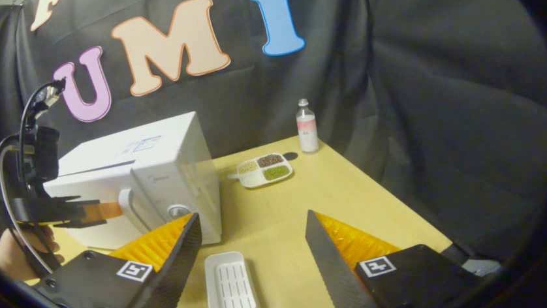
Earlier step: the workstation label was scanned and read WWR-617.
What is the depth value of the table at [289, 196]? No need to be exact. Don't use digits.
Fifty-one centimetres
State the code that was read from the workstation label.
WWR-617
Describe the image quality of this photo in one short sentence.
The image is somewhat soft and low in resolution, with dark corners.
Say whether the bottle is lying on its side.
No, the bottle is standing upright.
What's farther from the viewpoint: the spot at [140, 212] or the spot at [338, 3]?
The spot at [338, 3]
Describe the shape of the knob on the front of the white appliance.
Round
